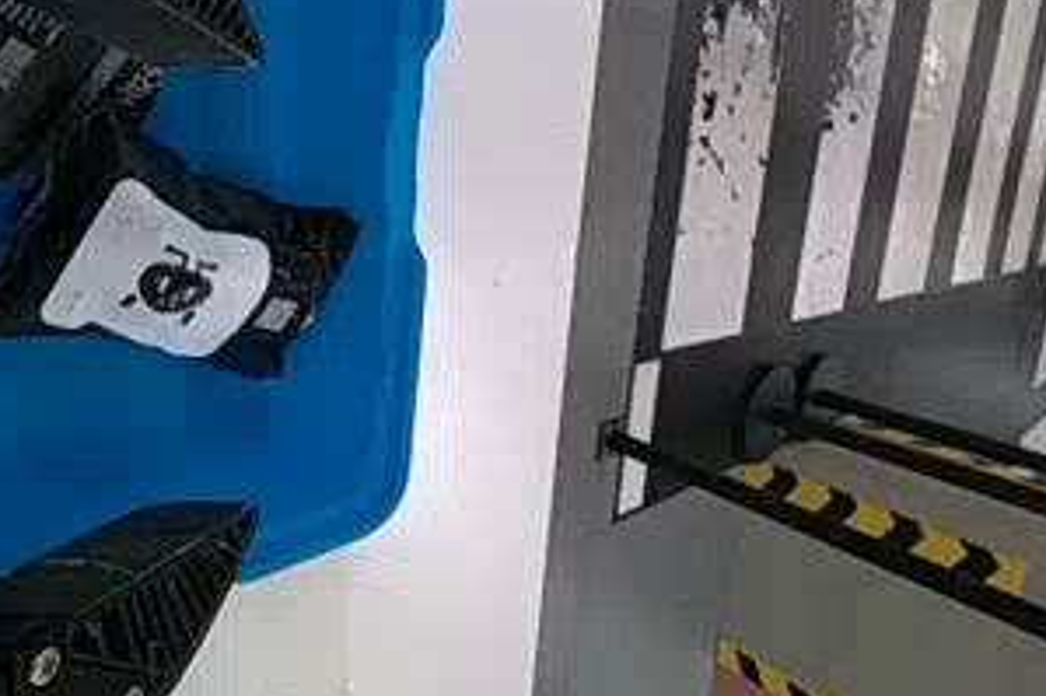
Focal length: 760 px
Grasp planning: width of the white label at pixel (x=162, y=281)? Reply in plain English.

The estimated width of the white label at pixel (x=162, y=281) is 2.4 in.

